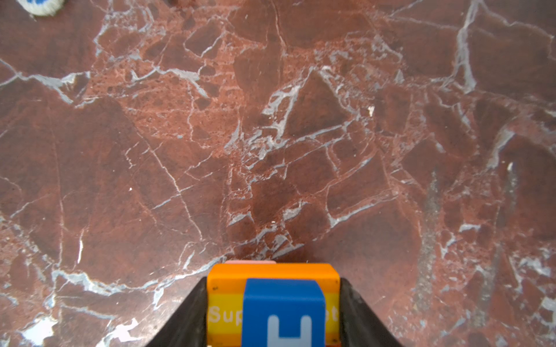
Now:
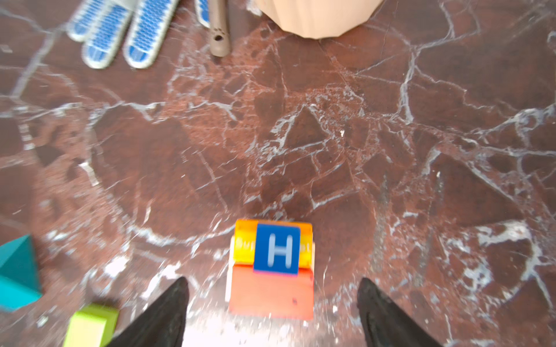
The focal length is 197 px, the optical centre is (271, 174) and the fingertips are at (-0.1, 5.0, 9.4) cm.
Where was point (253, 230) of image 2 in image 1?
[239, 293]
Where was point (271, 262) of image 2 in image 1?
out of view
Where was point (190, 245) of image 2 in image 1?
[150, 292]
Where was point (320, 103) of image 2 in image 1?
[336, 65]
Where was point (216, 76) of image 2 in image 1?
[170, 25]
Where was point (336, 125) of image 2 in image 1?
[362, 98]
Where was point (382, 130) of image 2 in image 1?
[430, 103]
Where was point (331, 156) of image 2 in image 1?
[356, 147]
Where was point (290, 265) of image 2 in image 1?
out of view
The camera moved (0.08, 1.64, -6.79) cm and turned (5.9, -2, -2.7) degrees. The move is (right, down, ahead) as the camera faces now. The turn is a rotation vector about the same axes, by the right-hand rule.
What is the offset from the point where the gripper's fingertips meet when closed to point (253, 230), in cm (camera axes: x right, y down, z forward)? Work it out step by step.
In image 1: (239, 293)
Lens distortion: small
Corrected for the turn = (239, 293) rotated by (-5.9, 2, 2.7) degrees = (238, 320)
Shift in y = 320 − 230 = 90 px
Pixels from centre = 320 − 174 = 146 px
Depth = (focal length × move down − pixels from centre × move ahead) / shift = (197 × 1.64 − 146 × (-6.79)) / 90 = (323.08 − (-991.34)) / 90 = 1314.42 / 90 = 14.6 cm
Right of the camera ≈ -1.3 cm
Down from the camera ≈ 3.9 cm
From the fingertips = (right, down, depth) − fingertips = (-1.3, 3.9, 14.6) − (-0.1, 5.0, 9.4) = (-1.2, -1.1, 5.2) cm
Between the fingers? no
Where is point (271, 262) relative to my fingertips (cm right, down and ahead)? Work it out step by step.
In image 1: out of view, so can't triangulate
Depth ≈ 12.8 cm
Right of the camera ≈ 0.0 cm
Down from the camera ≈ 5.4 cm
From the fingertips = (right, down, depth) − fingertips = (0.0, 5.4, 12.8) − (-0.1, 5.0, 9.4) = (0.1, 0.4, 3.4) cm
Between the fingers? no
